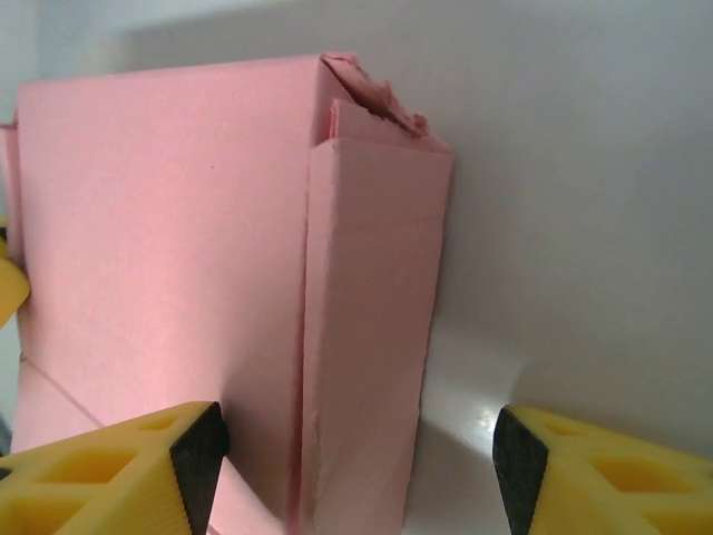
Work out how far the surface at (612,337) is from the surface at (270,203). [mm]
Approximately 68 mm.

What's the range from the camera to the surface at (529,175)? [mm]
Depth: 87 mm.

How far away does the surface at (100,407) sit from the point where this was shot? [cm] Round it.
Estimated at 14 cm.

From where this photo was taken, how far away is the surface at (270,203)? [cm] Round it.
8 cm or so.

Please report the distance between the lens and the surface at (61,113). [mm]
Close to 129 mm.

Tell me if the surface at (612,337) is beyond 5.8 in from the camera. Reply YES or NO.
NO.

